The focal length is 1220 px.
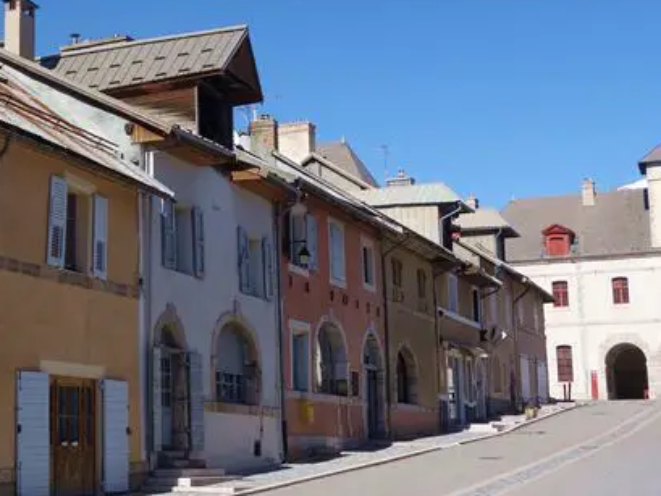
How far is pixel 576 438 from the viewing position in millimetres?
31610

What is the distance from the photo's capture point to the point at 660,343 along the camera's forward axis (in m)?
59.4

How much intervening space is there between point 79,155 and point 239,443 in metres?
8.04

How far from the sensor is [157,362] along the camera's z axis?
20.5m

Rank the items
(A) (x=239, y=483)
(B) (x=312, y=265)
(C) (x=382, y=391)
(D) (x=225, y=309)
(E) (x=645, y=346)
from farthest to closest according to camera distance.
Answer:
1. (E) (x=645, y=346)
2. (C) (x=382, y=391)
3. (B) (x=312, y=265)
4. (D) (x=225, y=309)
5. (A) (x=239, y=483)

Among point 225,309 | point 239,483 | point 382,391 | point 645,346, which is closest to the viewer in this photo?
point 239,483

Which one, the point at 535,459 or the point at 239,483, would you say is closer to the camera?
the point at 239,483

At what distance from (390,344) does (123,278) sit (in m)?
15.4

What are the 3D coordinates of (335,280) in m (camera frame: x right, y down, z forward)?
(0.09, 0.78, 29.73)

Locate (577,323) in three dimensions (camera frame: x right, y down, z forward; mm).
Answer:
(11720, 3641, 60987)

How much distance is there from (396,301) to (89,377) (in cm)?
1798

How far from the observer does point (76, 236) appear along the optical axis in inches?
719

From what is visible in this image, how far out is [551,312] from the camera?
6126cm

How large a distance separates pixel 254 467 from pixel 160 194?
6300 mm

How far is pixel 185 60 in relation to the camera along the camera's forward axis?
2365 cm

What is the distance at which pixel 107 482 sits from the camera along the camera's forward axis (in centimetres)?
1825

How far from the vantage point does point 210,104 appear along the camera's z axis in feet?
77.6

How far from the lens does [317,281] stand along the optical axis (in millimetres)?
28452

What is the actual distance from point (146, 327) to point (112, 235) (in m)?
1.78

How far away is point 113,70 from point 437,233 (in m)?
17.2

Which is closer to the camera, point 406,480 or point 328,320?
point 406,480

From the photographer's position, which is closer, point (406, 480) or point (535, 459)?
point (406, 480)

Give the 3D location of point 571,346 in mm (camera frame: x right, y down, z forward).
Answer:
(11466, 4752, 61248)
